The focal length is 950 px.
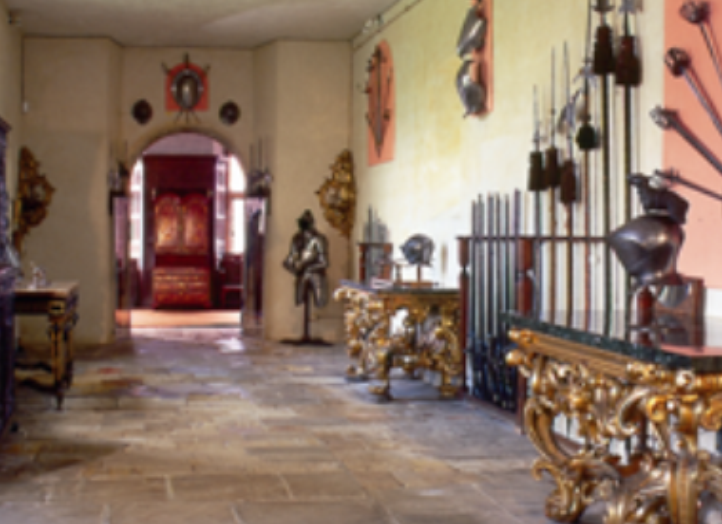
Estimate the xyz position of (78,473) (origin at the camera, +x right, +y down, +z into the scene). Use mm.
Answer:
(-1550, 1163, 5084)

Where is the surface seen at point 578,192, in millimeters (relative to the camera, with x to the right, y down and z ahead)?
(1336, -439, 6102)

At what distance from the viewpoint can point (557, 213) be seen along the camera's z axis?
6478 mm

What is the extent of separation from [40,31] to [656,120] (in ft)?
28.3

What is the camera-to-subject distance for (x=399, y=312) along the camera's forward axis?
836 centimetres

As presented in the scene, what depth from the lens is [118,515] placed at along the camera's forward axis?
4330 mm

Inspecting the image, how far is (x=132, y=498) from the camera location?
462 centimetres

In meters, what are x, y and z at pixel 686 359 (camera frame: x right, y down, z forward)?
(1.04, 0.31, 3.23)

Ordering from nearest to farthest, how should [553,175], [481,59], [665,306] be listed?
[665,306]
[553,175]
[481,59]

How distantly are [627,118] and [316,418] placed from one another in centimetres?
300

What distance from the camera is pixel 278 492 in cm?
480

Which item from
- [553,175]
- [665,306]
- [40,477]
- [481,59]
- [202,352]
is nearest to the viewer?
[665,306]

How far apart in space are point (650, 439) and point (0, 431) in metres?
3.58

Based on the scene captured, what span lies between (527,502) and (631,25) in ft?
8.69

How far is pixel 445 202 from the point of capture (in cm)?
884

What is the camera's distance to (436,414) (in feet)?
23.4

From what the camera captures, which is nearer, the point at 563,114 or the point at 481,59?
the point at 563,114

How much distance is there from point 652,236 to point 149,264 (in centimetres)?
1534

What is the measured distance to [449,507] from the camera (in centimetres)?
464

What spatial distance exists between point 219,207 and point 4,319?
1304 cm

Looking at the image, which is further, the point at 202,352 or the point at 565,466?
the point at 202,352

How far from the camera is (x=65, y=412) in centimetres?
690

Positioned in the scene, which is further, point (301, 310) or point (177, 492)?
point (301, 310)
